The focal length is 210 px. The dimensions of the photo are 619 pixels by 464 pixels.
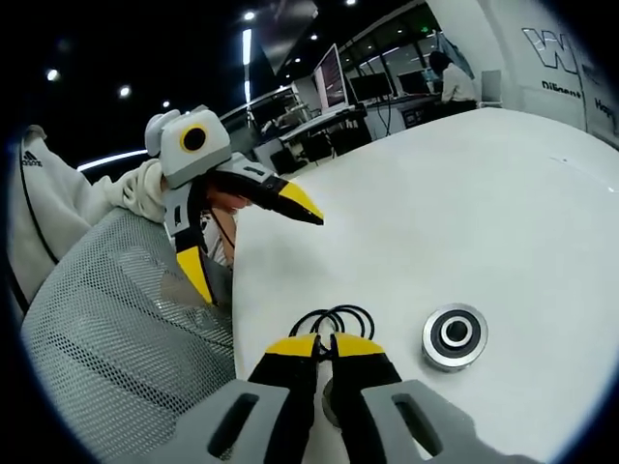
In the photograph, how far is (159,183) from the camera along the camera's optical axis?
0.199 meters

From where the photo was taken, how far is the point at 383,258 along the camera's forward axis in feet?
0.601

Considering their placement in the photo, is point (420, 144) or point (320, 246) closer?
point (320, 246)

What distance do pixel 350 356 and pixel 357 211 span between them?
21.1 centimetres

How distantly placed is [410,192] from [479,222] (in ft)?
0.361

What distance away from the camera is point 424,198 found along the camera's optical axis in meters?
0.229

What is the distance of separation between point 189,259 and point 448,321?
0.617 ft

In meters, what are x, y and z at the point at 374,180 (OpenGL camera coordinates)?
(0.096, 0.096, -0.325)

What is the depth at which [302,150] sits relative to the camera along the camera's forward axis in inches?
118.55

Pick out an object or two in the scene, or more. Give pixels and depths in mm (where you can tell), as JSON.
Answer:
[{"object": "rubber rings", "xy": [338, 318]}, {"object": "metal wheel", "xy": [455, 336], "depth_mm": 85}]

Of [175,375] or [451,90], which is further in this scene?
[451,90]

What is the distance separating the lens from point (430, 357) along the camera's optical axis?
8.7cm

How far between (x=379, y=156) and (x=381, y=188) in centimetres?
16.8

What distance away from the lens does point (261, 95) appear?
344.8 cm

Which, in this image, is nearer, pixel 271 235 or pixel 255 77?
pixel 271 235

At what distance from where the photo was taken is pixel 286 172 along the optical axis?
10.732ft

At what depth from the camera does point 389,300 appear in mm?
146

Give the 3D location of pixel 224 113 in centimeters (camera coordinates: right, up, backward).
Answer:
(-197.1, 264.3, -346.2)
